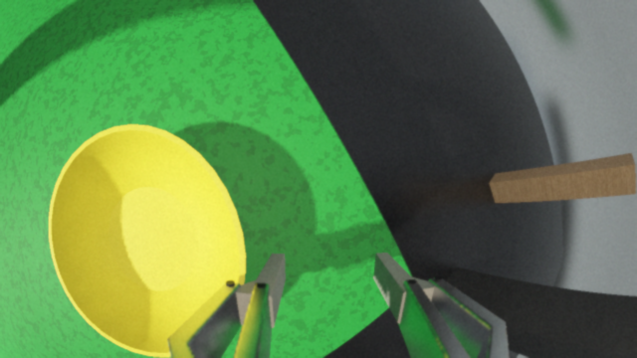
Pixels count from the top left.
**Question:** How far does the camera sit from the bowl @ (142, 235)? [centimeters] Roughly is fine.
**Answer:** About 12 cm from the camera.

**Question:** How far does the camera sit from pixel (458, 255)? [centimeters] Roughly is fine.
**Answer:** About 144 cm from the camera.

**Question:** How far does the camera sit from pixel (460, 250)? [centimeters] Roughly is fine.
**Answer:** About 145 cm from the camera.

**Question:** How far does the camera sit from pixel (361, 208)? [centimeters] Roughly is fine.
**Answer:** About 17 cm from the camera.

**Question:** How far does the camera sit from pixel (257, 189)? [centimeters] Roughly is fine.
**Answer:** About 15 cm from the camera.

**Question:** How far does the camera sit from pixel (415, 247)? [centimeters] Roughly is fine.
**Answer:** About 131 cm from the camera.

